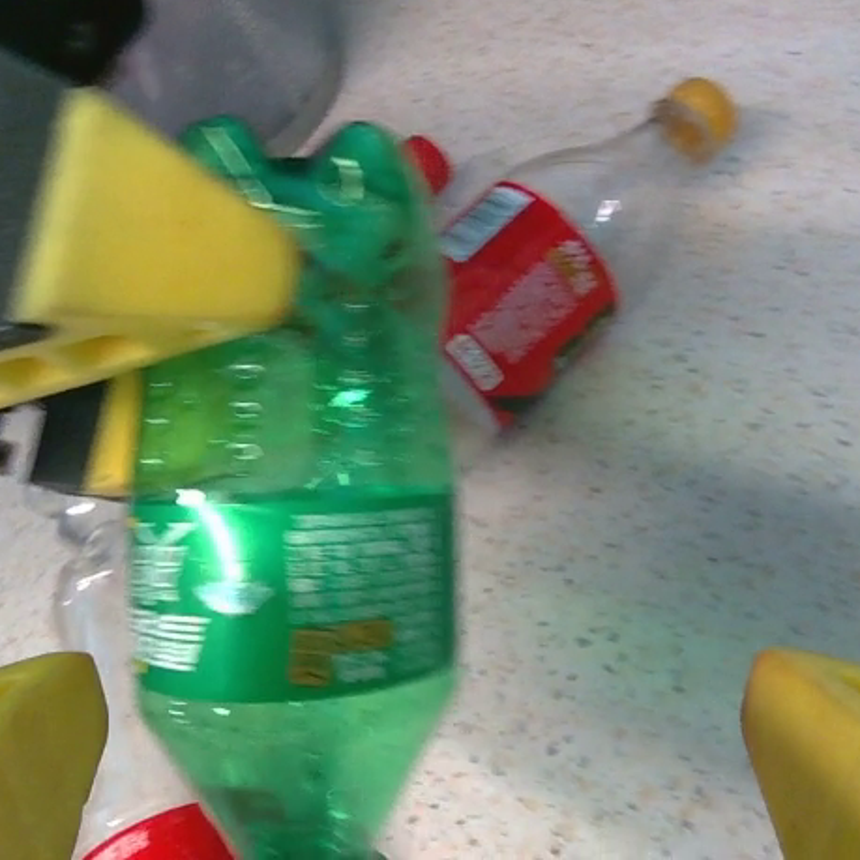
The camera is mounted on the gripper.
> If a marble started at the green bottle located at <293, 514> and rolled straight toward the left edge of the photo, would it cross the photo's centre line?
no
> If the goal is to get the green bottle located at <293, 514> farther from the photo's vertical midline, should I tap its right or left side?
right
